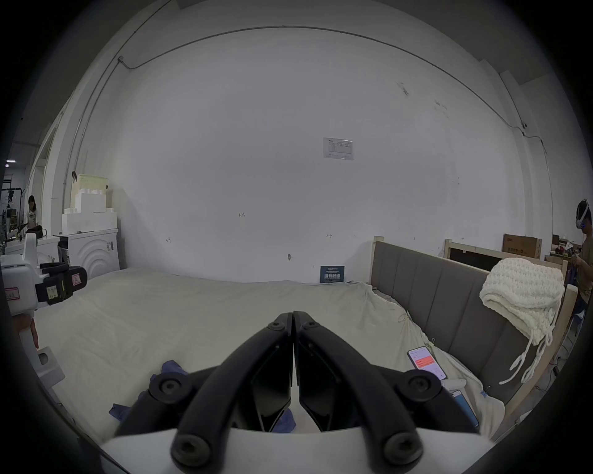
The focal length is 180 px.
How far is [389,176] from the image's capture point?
118.6 cm

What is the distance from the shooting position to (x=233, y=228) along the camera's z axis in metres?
1.190

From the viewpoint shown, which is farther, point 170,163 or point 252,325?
point 170,163

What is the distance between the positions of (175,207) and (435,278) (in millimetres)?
1661

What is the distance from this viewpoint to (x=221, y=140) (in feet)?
3.675

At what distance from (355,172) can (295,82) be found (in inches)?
36.67

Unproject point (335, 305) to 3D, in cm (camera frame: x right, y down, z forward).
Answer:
(19.5, 34.4, 83.9)

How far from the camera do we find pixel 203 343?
0.489 meters

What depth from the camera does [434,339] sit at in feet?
1.434

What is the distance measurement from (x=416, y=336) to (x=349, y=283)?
70.2 cm

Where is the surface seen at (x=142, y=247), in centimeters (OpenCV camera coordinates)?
(-138.3, 9.3, 117.2)

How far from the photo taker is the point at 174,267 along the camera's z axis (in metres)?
1.196

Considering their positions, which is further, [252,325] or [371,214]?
[371,214]

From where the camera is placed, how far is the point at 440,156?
1.164 meters

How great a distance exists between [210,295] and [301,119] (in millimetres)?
1348

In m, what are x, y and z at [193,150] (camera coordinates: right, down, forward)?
(-0.809, -0.682, 1.117)

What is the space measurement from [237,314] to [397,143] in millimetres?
1620

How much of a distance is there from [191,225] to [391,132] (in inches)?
69.17

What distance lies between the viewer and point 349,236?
1.223 metres

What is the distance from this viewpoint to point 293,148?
1.151 meters
